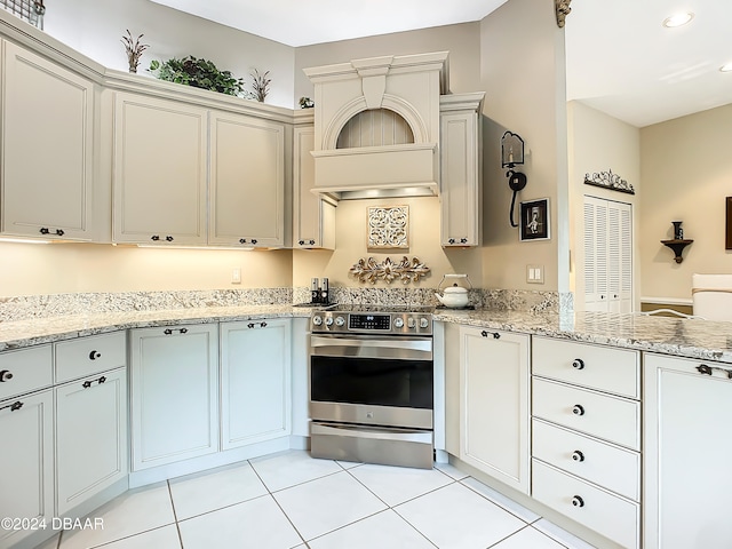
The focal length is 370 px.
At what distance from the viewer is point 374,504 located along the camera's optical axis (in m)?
1.94

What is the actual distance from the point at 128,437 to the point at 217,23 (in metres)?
3.11

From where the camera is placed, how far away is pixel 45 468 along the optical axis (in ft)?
5.32

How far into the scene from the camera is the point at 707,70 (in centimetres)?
348

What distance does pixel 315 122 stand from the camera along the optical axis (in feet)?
8.90

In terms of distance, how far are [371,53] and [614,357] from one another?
9.76ft

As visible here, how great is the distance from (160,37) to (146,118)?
2.92ft

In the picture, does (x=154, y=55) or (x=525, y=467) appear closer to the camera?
(x=525, y=467)

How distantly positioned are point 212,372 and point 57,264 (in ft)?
3.92

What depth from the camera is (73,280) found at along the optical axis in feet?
7.88

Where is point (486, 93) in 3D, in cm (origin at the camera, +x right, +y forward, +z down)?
(93, 283, -140)

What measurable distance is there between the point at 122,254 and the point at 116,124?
865 millimetres

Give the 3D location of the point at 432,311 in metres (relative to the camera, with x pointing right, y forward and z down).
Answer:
(0.45, 2.48, 0.25)

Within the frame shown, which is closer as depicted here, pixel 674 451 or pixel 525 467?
pixel 674 451

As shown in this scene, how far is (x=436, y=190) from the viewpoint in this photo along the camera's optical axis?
8.56 ft

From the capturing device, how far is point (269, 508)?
190 centimetres

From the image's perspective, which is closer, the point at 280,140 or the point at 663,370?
the point at 663,370

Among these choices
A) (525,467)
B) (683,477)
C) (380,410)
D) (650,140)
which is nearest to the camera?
(683,477)

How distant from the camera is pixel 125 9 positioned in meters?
2.67

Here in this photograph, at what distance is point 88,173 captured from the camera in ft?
7.17

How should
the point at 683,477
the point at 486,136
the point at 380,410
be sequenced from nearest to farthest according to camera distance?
the point at 683,477 → the point at 380,410 → the point at 486,136

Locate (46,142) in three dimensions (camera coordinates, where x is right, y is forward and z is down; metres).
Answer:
(-1.72, 1.98, -0.71)

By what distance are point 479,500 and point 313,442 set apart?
1.09 m
